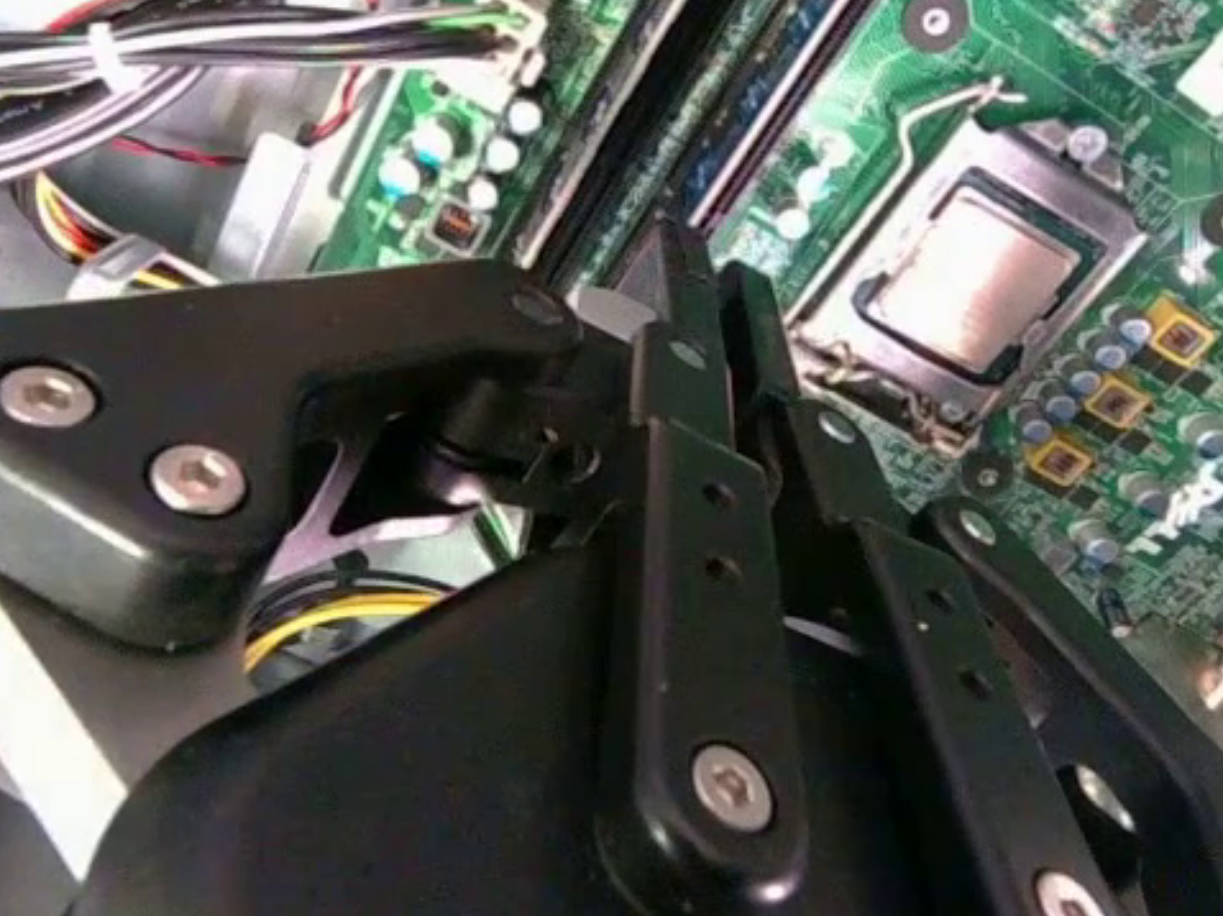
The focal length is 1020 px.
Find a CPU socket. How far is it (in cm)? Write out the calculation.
Pixel: (986, 254)
Endpoints: (854, 397), (1066, 160)
Size in pixels = √((1066 − 854)² + (397 − 160)²) = 318 px
Physical size ≈ 6.4 cm
Depth = focal length × physical size / size in pixels = 1020 × 6.4 / 318 = 20.5 cm
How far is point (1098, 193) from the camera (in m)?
0.194
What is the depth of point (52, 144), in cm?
14.8
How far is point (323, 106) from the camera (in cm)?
21.0
